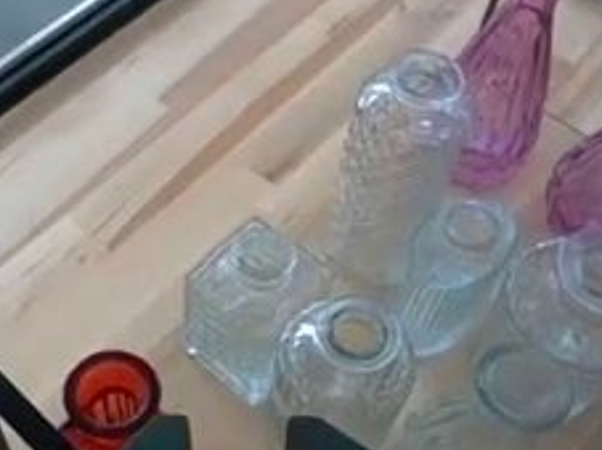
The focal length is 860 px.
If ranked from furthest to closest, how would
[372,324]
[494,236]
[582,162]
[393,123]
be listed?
[582,162] → [494,236] → [393,123] → [372,324]

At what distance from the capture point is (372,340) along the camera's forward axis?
14.33 inches

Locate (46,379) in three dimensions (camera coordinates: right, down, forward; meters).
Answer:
(-0.148, 0.090, 0.479)

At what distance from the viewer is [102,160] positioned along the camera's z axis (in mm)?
584

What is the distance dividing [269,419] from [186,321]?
0.211 feet

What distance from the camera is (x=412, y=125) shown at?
395mm

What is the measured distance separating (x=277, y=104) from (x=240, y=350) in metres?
0.271

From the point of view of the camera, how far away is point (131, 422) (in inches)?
12.24

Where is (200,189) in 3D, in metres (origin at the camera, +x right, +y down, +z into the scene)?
(-0.069, -0.024, 0.580)

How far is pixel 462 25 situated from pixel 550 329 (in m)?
0.377

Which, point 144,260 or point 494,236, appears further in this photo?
point 144,260

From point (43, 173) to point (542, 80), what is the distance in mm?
314

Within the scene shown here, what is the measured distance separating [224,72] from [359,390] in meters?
0.350

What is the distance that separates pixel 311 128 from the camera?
624 millimetres

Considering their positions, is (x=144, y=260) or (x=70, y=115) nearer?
(x=144, y=260)

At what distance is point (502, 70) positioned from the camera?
1.600ft

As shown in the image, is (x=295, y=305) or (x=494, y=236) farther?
(x=494, y=236)

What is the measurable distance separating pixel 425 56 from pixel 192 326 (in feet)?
0.554

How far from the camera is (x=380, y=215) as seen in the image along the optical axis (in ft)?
1.415

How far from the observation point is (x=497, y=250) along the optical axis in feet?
1.413

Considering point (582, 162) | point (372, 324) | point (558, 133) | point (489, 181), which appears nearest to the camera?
point (372, 324)

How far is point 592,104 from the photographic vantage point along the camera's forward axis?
2.199ft

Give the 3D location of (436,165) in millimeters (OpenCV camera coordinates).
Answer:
(60, -26, 410)
